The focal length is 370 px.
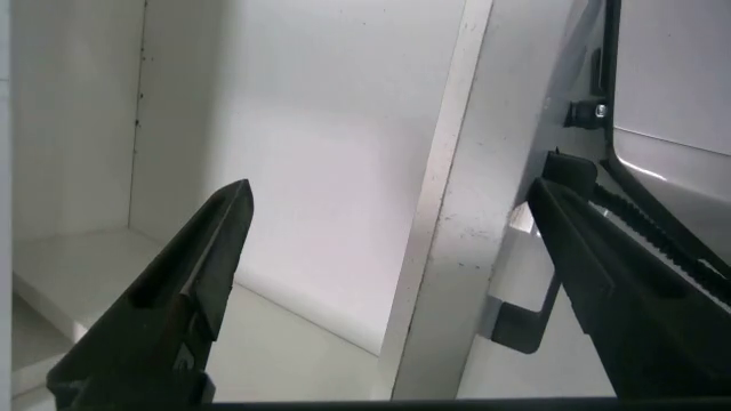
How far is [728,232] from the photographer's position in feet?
1.047
